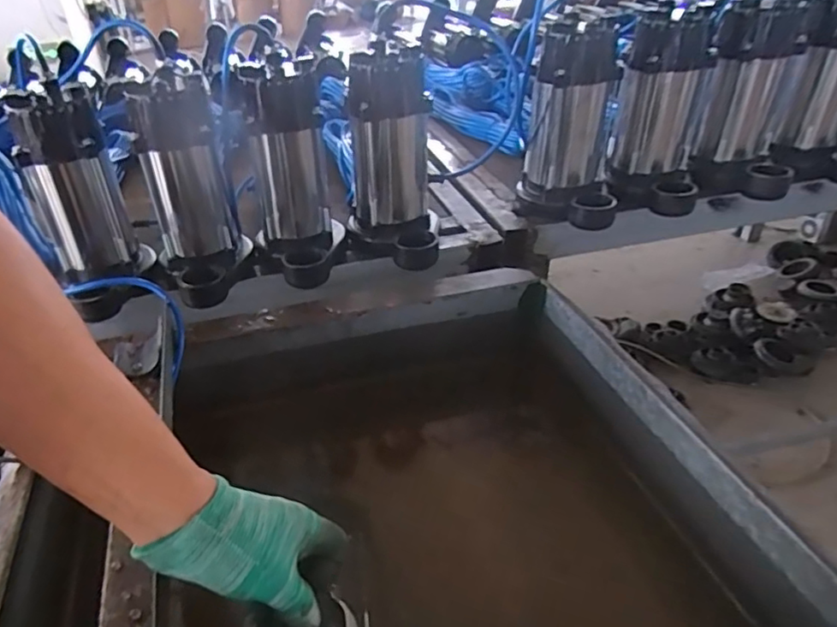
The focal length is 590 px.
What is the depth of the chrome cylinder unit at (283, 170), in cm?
71.1
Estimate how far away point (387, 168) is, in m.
0.66
